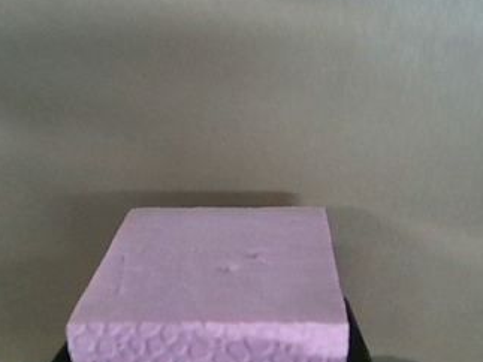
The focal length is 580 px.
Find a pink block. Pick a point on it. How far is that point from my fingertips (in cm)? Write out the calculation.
Where the fingertips would meet: pixel (221, 322), depth ~ 16.4 cm
Pink block: pixel (207, 329), depth ~ 12.0 cm
Forward = object depth - fingertip depth = 12.0 - 16.4 = -4.4 cm
Right of the fingertips ~ 0.0 cm
Down from the fingertips ~ -1.4 cm
Total distance = sqrt(forward**2 + right**2 + down**2) = sqrt((-4.4)**2 + 0.0**2 + (-1.4)**2) = 4.6 cm
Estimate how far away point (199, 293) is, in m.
0.131
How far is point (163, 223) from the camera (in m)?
0.171
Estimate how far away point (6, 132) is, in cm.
19.3
